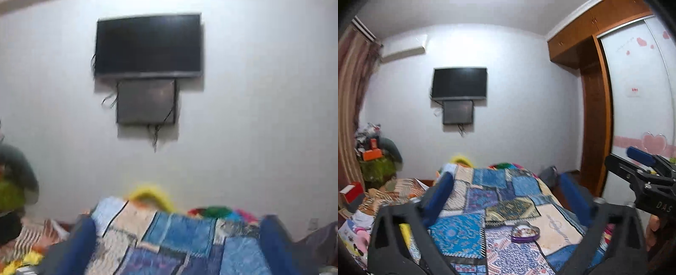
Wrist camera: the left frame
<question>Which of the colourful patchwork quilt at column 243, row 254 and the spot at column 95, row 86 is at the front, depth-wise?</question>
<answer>The closer one is the colourful patchwork quilt at column 243, row 254.</answer>
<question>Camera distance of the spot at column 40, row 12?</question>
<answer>Around 5.9 ft.</answer>
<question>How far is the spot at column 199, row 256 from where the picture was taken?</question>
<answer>About 2.8 ft from the camera.</answer>
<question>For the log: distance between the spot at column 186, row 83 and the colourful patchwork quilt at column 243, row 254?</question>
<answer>~3.8 ft</answer>
